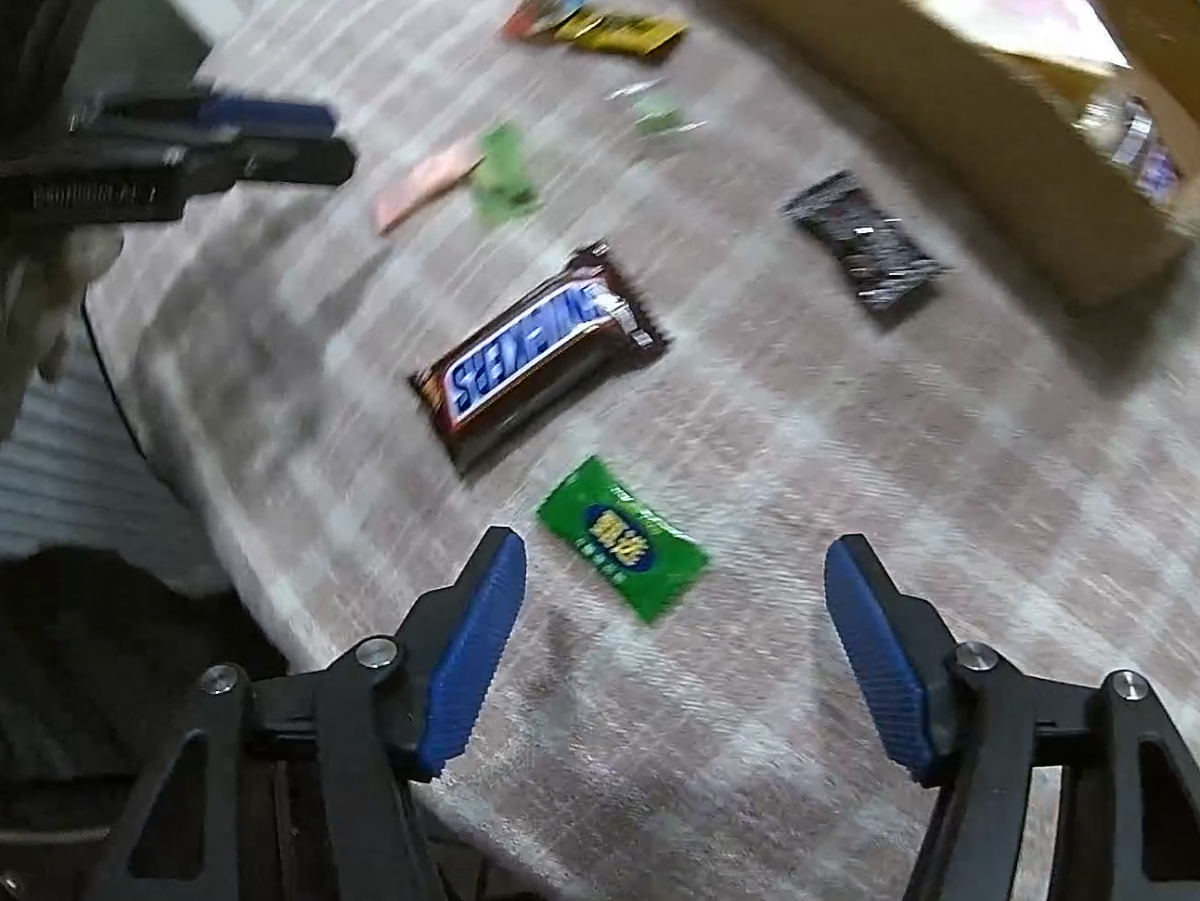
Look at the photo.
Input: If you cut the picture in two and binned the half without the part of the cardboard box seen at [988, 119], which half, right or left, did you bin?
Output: left
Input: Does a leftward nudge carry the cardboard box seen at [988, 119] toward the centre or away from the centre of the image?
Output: toward the centre
